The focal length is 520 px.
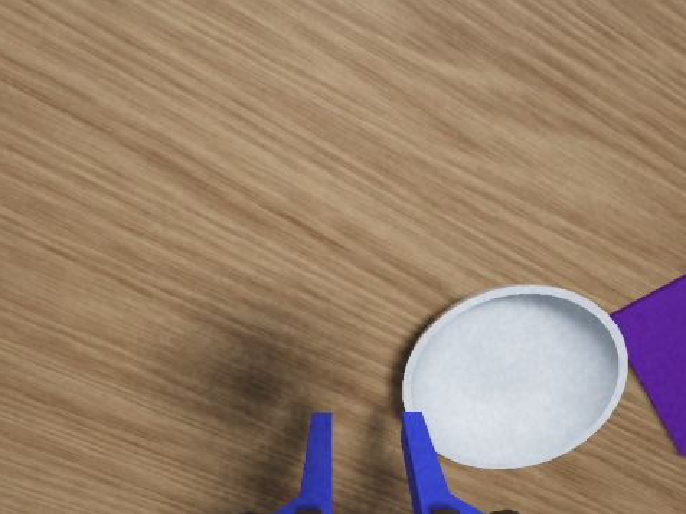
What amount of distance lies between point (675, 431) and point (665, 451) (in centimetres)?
1.4

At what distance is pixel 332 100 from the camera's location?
0.17 m

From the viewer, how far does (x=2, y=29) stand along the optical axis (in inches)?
6.43

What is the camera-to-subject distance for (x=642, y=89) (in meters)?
0.17

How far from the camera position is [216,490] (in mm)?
236

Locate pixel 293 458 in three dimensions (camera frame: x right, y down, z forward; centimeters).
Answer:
(-2.3, 9.1, 22.9)

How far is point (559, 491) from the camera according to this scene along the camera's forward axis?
0.24 m

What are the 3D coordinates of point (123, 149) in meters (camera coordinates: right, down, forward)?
(-0.074, -0.036, 0.177)

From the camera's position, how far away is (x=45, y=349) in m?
0.21

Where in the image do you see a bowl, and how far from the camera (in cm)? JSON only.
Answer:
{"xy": [516, 375], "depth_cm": 20.9}

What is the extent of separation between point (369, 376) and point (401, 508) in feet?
0.25

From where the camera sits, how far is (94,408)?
21.7cm

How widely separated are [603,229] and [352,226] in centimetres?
9.0

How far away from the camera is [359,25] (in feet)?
0.54
